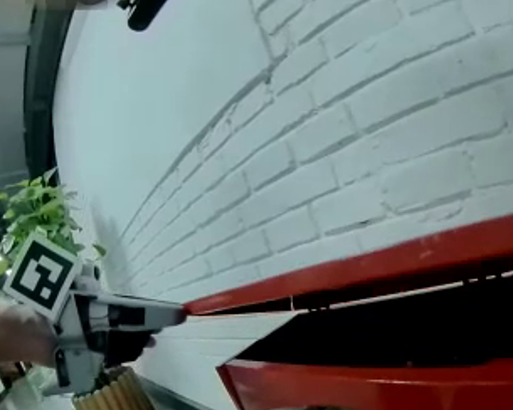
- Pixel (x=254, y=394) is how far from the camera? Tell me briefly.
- Close to 214 millimetres.
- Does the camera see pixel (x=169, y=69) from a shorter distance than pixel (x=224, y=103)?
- no
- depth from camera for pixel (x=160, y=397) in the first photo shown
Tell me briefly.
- The camera is 1413 millimetres from pixel (x=160, y=397) in the first photo shown.
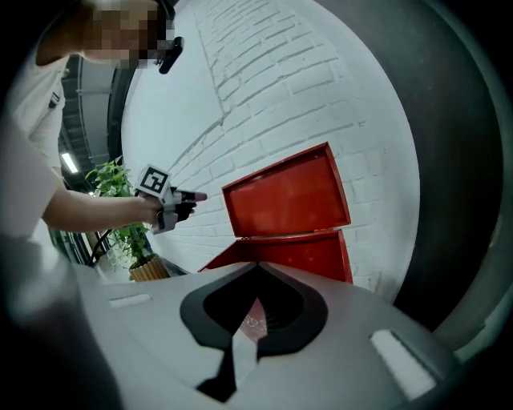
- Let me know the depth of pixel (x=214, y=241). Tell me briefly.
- Its depth is about 603 millimetres.
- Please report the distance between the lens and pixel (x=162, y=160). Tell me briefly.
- Roughly 649 millimetres from the viewpoint.
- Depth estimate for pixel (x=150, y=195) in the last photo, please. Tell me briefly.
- 215 millimetres from the camera.
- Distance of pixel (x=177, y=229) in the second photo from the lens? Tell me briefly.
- It's 840 millimetres away.
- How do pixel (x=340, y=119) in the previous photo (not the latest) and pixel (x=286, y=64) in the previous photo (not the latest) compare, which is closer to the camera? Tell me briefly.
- Pixel (x=340, y=119) in the previous photo (not the latest), I think.
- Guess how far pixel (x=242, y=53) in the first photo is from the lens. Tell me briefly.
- Roughly 499 millimetres.
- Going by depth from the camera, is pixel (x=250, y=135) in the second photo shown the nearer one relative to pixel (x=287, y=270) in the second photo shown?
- no
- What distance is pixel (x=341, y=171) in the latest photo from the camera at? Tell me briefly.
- Maybe 252 millimetres.
